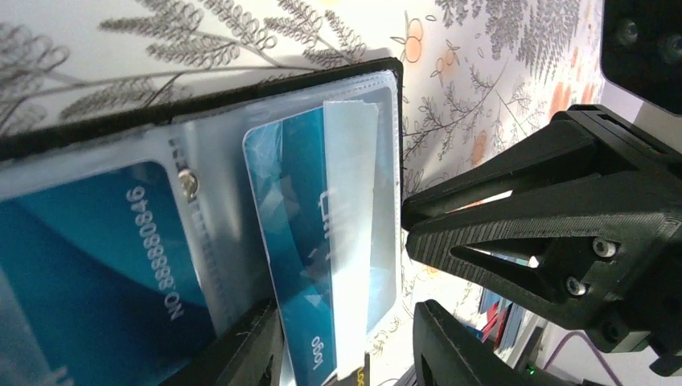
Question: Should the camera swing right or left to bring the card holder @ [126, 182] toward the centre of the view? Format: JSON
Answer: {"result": "left"}

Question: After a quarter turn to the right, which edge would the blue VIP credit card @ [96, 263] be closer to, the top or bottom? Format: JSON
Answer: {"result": "top"}

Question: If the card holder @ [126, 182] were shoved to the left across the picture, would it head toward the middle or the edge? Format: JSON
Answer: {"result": "the edge"}

